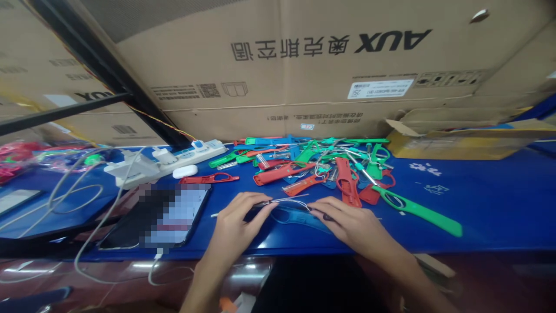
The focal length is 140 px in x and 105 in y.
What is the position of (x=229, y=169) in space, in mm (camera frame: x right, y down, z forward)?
(-151, 51, 398)

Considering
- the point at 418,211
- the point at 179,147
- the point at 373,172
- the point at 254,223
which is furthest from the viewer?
the point at 179,147

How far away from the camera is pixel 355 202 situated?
0.961 feet

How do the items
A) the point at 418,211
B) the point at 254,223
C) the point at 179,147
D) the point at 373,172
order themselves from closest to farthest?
the point at 254,223 → the point at 418,211 → the point at 373,172 → the point at 179,147

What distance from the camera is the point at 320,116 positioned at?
0.422 metres

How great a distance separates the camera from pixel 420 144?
370 mm

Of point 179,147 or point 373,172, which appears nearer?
point 373,172

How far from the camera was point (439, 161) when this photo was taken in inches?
15.30

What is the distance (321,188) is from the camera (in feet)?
1.090

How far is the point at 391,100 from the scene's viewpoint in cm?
38.0

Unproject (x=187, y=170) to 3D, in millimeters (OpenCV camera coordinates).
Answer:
(-264, 53, 387)

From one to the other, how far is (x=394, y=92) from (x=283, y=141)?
336 millimetres

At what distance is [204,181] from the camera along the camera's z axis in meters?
0.366

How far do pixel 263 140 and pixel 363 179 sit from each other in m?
0.317

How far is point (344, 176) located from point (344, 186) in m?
0.030

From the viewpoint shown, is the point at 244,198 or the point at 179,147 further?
the point at 179,147

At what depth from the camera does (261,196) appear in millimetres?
240

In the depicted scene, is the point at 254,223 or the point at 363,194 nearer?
the point at 254,223

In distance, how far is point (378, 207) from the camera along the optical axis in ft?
0.933

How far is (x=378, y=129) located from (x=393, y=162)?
6.02 inches

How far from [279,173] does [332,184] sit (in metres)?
0.131

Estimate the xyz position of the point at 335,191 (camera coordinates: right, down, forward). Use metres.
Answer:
(0.124, 0.107, 0.325)

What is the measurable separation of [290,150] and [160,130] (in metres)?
0.412
